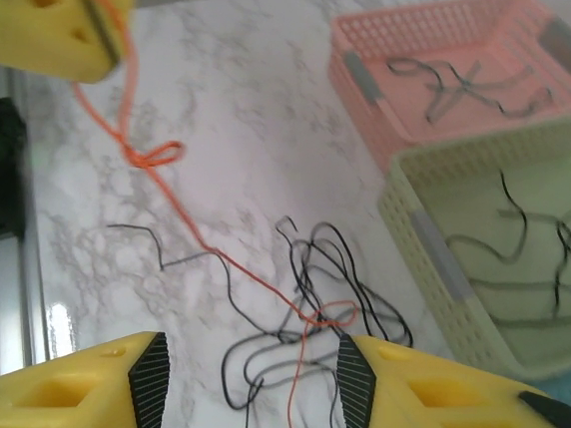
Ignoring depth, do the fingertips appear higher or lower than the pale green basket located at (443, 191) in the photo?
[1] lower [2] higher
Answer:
1
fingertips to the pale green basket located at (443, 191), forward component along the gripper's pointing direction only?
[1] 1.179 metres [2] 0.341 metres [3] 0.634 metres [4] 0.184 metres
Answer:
2
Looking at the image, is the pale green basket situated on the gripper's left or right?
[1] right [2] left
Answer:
1
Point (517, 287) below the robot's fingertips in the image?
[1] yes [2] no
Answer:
2
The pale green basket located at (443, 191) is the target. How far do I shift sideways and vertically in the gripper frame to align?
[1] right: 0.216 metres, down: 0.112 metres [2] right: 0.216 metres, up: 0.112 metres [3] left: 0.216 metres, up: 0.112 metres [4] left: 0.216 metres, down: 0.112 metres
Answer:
1
